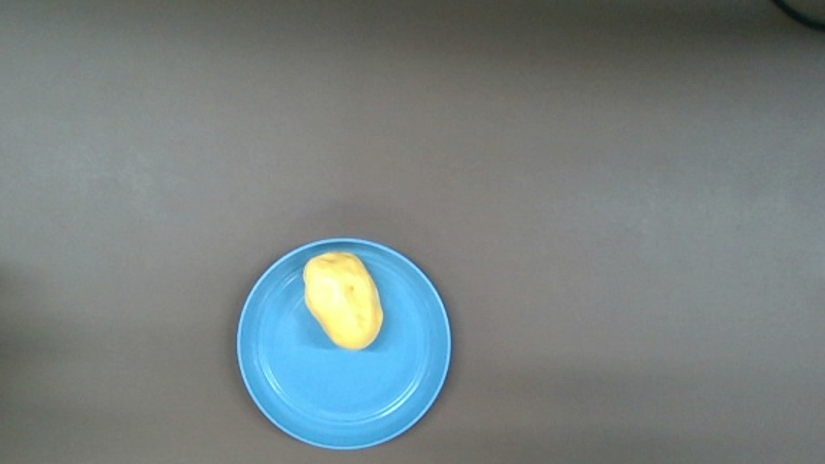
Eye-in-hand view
In the image, going from the plate at 363,393 to the potato, is the direction up or down? Up
At a 0.1 metres opening, is the potato narrow enough for the gripper fingers? Answer yes or no. Yes
